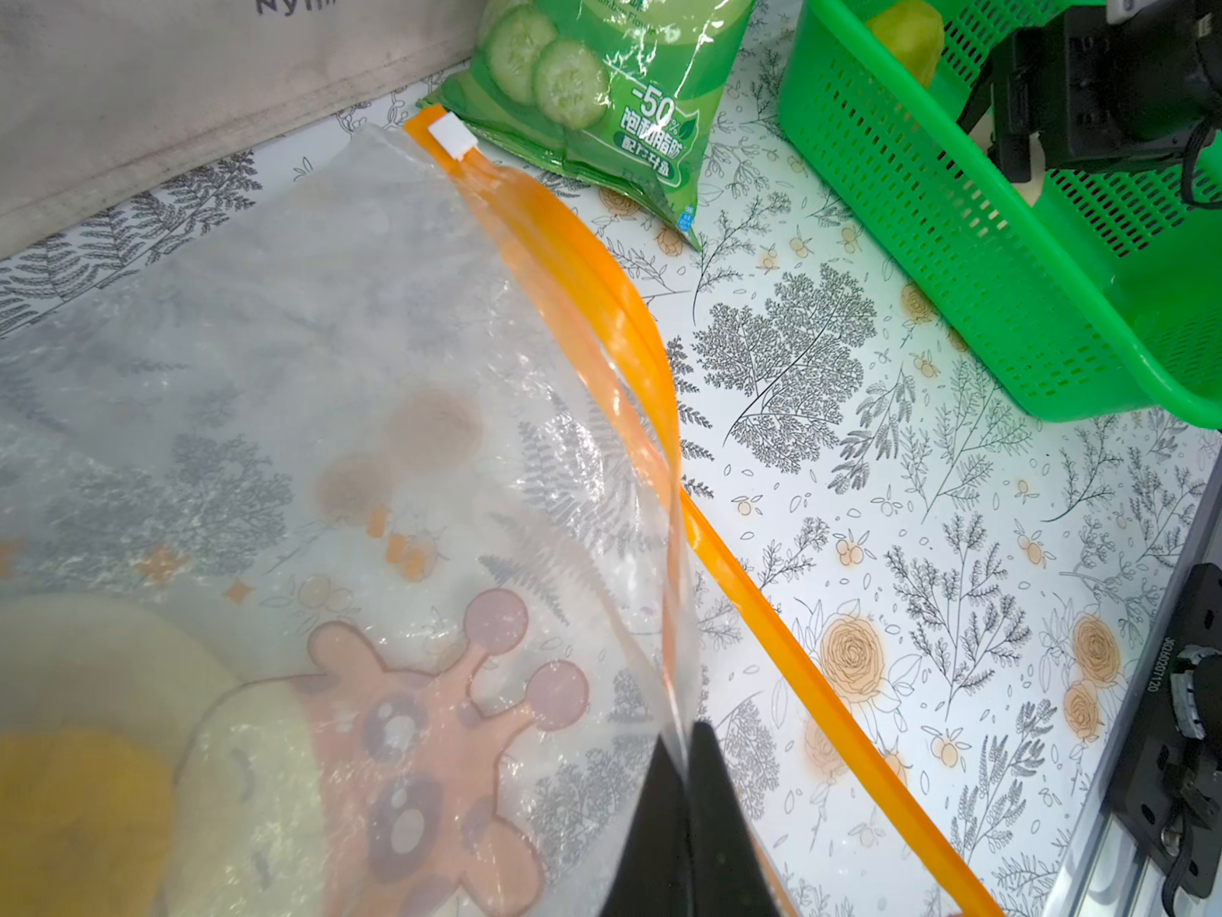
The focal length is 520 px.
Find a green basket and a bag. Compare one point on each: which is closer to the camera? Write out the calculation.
Green basket: at (1162, 272), depth ≈ 42.3 cm
Bag: at (591, 84), depth ≈ 25.2 cm
Compare the depths: 25.2 < 42.3
Closer: bag
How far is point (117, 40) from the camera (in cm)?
19.3
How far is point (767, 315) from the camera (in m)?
0.327
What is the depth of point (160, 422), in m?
0.210
